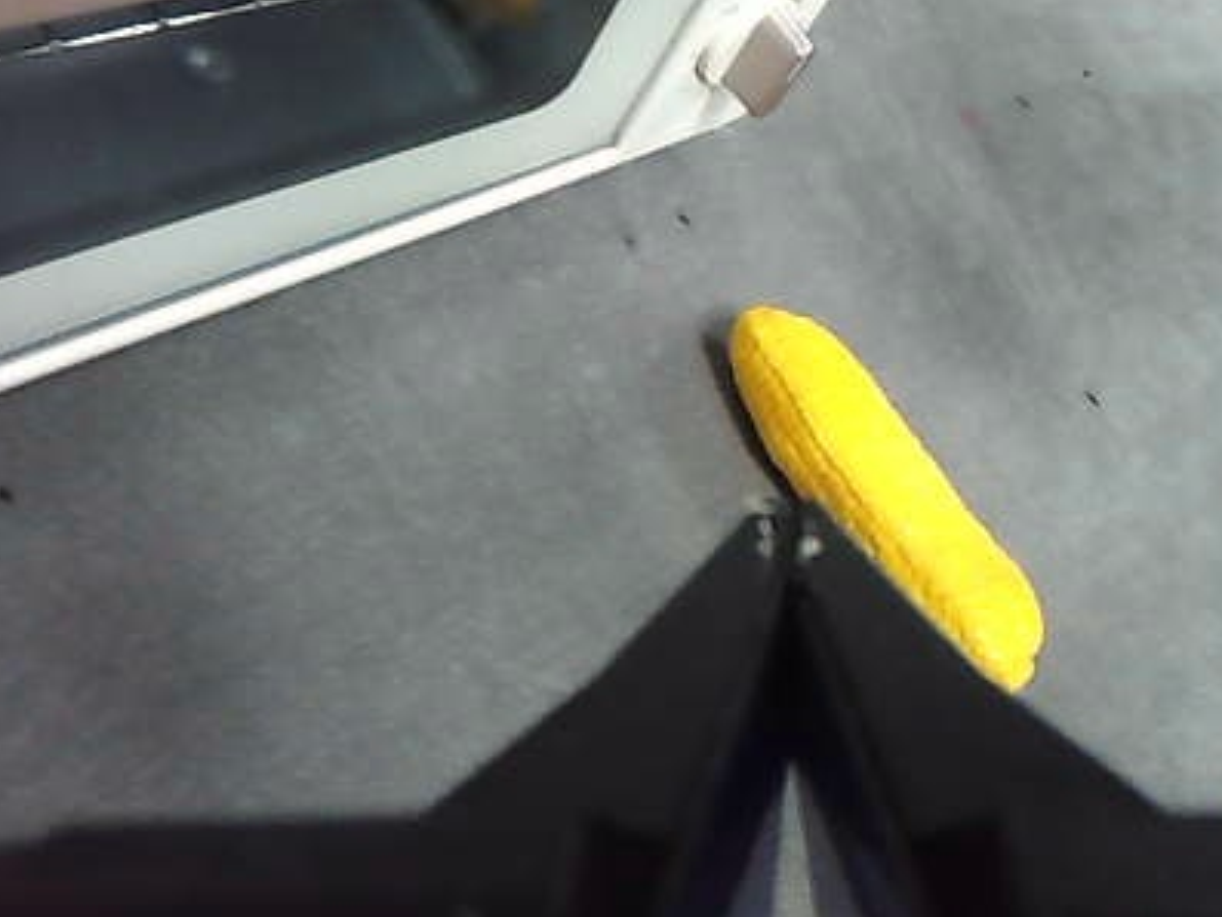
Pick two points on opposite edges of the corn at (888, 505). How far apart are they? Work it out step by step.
Physical size ≈ 13.9 cm
Opposite edges: (739, 311), (1027, 685)
Size in pixels = sqrt((1027 - 739)^2 + (685 - 311)^2) = 472 px
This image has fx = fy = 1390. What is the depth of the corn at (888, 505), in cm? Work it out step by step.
Distance = focal length * physical size / size in pixels = 1390 * 13.9 / 472 = 40.9 cm
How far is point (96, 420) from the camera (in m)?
0.345
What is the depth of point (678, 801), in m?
0.079
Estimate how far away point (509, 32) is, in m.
0.335
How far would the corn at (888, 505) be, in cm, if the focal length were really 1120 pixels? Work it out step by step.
Distance = focal length * physical size / size in pixels = 1120 * 13.9 / 472 = 33.0 cm
